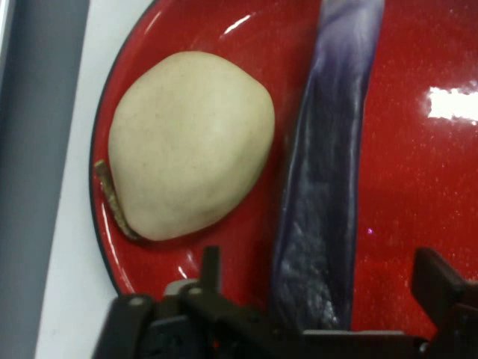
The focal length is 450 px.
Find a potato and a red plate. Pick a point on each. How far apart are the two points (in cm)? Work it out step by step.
Potato: at (191, 143), depth ≈ 19.8 cm
Red plate: at (418, 187), depth ≈ 22.9 cm
Gap in the image plane ≈ 11.3 cm
Depth gap = 22.9 − 19.8 = 3.1 cm
Straight-line distance = √(gap in the image plane² + depth gap²) = √(11.3² + 3.1²) = 11.7 cm
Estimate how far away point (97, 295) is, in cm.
25.7
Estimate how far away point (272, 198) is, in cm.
24.3
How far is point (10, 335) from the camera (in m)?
0.27
